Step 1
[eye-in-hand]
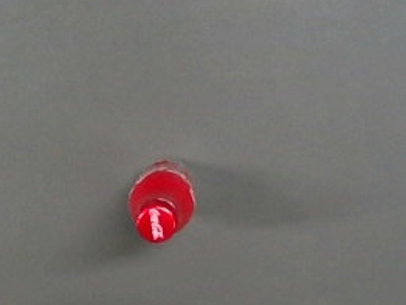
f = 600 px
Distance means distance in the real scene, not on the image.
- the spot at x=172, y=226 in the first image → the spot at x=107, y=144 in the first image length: 20.5 cm
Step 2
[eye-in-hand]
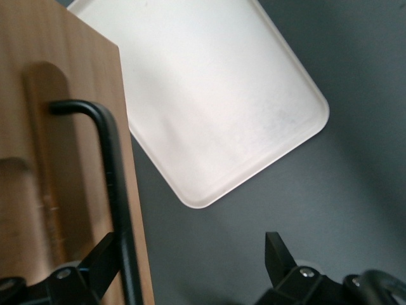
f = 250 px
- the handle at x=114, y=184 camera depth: 13.1 cm
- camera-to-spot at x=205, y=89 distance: 38.8 cm
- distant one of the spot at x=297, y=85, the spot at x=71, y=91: the spot at x=297, y=85
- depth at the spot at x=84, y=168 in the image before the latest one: 58.9 cm
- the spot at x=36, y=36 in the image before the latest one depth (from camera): 57.5 cm
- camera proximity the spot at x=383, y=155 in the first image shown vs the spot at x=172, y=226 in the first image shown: the spot at x=172, y=226 in the first image shown
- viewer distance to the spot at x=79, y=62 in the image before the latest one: 57.9 cm
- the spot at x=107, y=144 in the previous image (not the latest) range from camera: 58.7 cm
